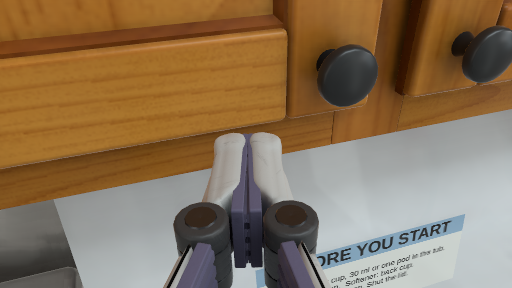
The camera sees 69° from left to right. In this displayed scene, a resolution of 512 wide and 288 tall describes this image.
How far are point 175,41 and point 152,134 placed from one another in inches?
2.00

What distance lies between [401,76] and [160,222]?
0.227 m

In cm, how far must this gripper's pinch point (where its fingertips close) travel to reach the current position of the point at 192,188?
19.5

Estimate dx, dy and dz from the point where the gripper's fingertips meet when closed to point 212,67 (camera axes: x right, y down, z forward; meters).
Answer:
(-0.019, -0.052, 0.052)

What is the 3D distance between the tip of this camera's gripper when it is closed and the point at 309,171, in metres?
0.222

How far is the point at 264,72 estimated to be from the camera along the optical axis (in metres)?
0.198

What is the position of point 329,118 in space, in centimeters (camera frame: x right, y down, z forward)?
(5.0, -1.7, 25.3)

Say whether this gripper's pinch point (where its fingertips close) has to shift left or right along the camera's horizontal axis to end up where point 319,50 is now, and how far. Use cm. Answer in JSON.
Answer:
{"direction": "right", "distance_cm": 3.7}

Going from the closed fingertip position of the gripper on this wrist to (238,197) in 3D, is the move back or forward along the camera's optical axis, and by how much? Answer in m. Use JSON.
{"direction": "back", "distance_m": 0.027}

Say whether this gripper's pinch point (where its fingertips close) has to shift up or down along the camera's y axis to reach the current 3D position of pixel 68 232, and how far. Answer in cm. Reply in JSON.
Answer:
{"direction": "down", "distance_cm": 5.9}

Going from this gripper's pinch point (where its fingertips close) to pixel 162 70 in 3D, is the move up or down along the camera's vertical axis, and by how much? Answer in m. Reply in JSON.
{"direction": "up", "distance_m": 0.049}

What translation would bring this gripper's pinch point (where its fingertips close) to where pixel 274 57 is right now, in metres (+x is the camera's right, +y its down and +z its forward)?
(0.012, -0.059, 0.059)

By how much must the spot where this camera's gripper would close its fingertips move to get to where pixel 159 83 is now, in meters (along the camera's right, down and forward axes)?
(-0.045, -0.043, 0.048)

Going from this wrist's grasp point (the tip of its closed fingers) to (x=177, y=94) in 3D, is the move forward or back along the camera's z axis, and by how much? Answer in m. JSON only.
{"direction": "forward", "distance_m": 0.054}

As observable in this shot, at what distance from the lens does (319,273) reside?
9.3cm

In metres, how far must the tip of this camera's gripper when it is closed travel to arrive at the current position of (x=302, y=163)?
0.215

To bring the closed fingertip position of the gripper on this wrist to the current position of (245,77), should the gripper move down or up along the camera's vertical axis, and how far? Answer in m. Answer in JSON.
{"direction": "up", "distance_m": 0.048}

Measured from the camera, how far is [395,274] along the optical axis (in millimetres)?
445

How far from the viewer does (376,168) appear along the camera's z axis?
374 mm

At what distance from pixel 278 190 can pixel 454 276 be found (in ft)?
1.556
